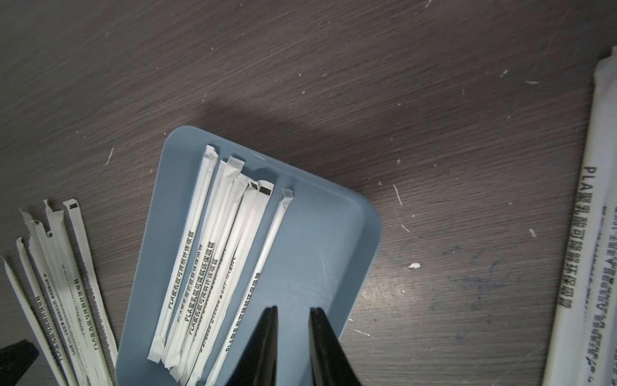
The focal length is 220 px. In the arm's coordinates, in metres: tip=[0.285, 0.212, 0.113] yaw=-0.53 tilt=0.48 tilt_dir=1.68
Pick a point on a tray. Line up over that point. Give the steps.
Tray: at (326, 243)
Spot straight below the gripper: (334, 247)
Gap right in the picture ~ -0.007 m
Gap up in the picture ~ 0.003 m
Picture right, in the arm's axes = (cos(yaw), sin(yaw)) = (cos(-0.53), sin(-0.53)) = (0.863, -0.506)
Picture up, in the arm's axes = (-sin(yaw), cos(yaw)) = (0.506, 0.863)
Move = gap right * picture right + gap up * picture up = -0.007 * (0.863, -0.506) + 0.003 * (0.506, 0.863) = (-0.005, 0.006) m
Goal = tip + move = (0.285, 0.212) + (-0.005, 0.006) = (0.280, 0.218) m
Length of the move = sqrt((-0.005)**2 + 0.006**2) = 0.008 m
Lined up already (within 0.02 m)? 0.008 < 0.02, so yes
